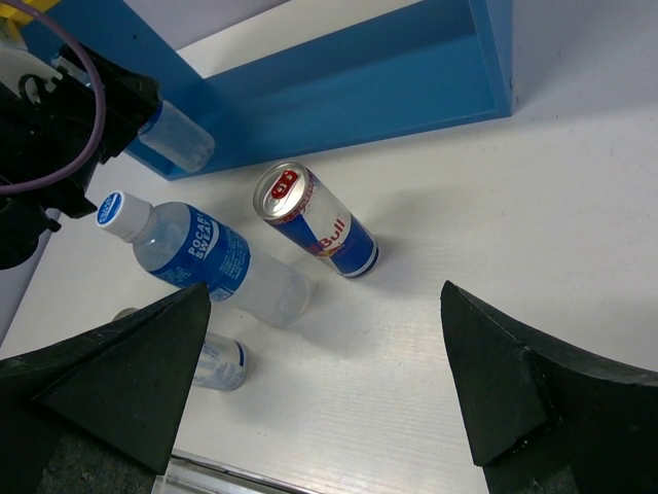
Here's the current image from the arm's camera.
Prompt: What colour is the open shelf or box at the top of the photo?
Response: Blue

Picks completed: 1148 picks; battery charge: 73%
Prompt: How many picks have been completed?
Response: 1148 picks have been completed.

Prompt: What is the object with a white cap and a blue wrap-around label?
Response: A plastic drink bottle

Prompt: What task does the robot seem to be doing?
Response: Handling drinks on a table

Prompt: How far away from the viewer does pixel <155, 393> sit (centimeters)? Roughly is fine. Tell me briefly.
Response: Roughly 11 cm.

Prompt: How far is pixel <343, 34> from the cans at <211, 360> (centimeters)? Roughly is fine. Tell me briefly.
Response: Approximately 46 cm.

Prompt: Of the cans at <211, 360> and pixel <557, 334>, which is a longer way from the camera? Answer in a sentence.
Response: The cans at <211, 360> sit farther back.

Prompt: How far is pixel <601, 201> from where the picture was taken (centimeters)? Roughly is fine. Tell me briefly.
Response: Around 32 cm.

